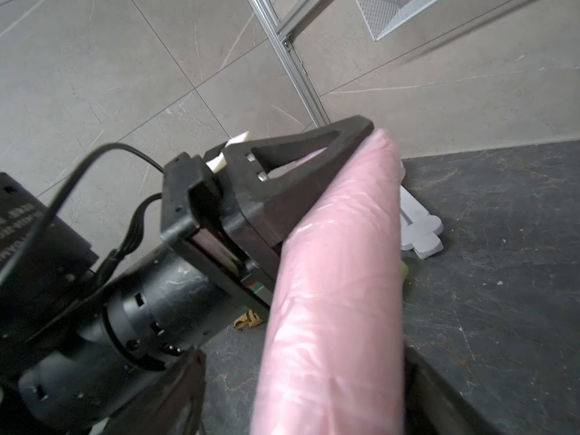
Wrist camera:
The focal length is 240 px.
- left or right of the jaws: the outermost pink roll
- Relative to the end effector, the outermost pink roll falls on the right.
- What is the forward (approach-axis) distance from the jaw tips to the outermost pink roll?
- The outermost pink roll lies ahead of the gripper tips, along the gripper axis, by 11 mm.
